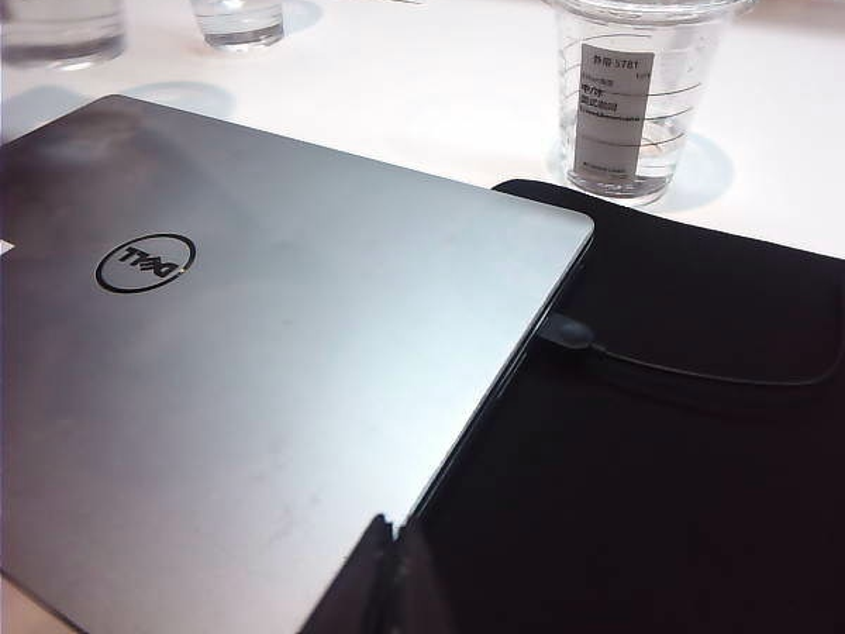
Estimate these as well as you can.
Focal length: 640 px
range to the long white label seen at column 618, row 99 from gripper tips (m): 0.24
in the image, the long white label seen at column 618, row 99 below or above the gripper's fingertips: above
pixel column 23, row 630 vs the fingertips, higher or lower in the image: lower
